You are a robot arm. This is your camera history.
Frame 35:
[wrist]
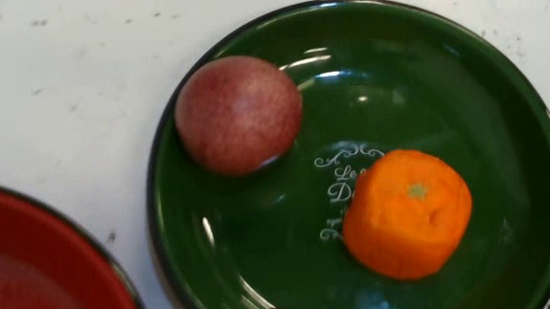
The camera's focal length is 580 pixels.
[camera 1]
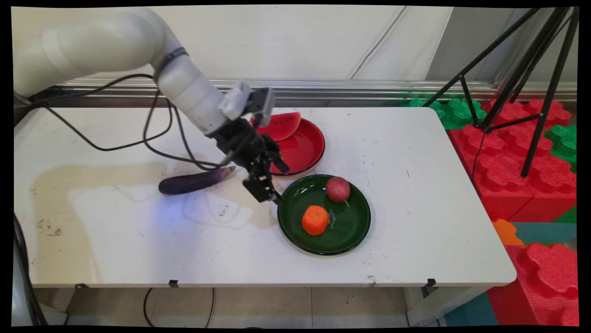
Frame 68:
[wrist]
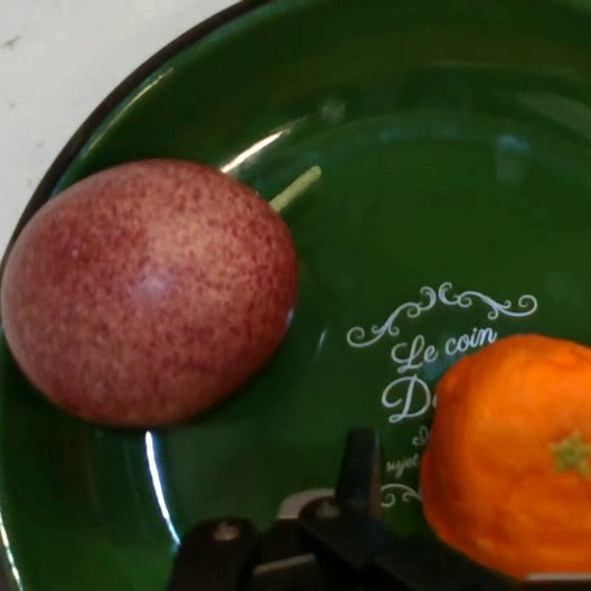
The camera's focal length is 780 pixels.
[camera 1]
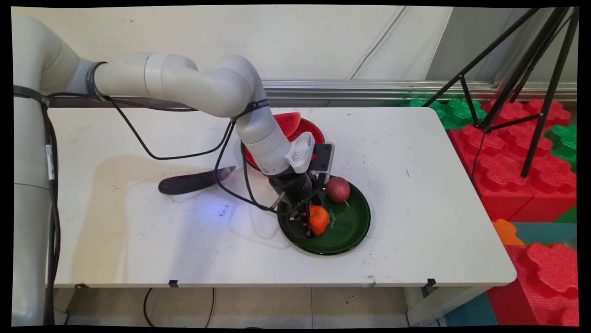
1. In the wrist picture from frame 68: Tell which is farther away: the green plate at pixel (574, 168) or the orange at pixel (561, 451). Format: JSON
{"result": "green plate"}
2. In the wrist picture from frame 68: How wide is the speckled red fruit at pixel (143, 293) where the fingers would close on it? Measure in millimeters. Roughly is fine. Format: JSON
{"result_mm": 66}
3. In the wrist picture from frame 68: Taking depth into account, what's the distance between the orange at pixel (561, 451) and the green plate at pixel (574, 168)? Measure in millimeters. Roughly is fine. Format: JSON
{"result_mm": 93}
